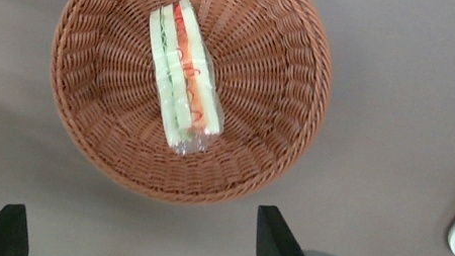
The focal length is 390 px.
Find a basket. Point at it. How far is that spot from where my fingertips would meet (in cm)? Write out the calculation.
Where the fingertips would meet: at (145, 211), depth ≈ 16.3 cm
Basket: at (263, 31), depth ≈ 42.4 cm
Forward = object depth − fingertip depth = 42.4 − 16.3 = 26.1 cm
Right of the fingertips ≈ 10.8 cm
Down from the fingertips ≈ -11.0 cm
Straight-line distance = √(forward² + right² + down²) = √(26.1² + 10.8² + (-11.0)²) = 30.3 cm
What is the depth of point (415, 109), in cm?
44.9
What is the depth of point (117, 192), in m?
0.525
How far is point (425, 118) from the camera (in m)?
0.451
